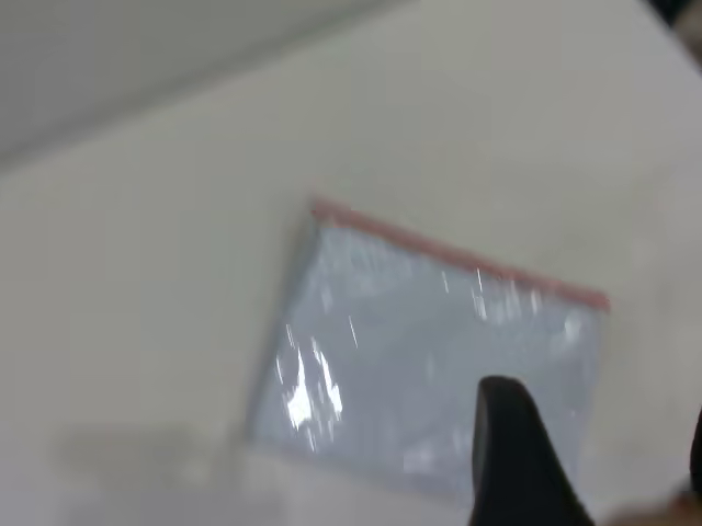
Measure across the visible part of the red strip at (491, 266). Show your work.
Real size ≈ 32.1 cm
Opposite edges: (312, 207), (609, 306)
Size in the image = √((609 - 312)² + (306 - 207)²) = 313 px
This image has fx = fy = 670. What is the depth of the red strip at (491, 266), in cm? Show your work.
Depth = focal length · real size / size in the image = 670 · 32.1 / 313 = 68.7 cm
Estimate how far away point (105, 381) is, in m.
0.552
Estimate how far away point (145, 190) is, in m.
0.608
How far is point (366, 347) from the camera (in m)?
0.618
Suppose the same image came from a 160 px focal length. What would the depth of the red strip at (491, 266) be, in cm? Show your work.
Depth = focal length · real size / size in the image = 160 · 32.1 / 313 = 16.4 cm
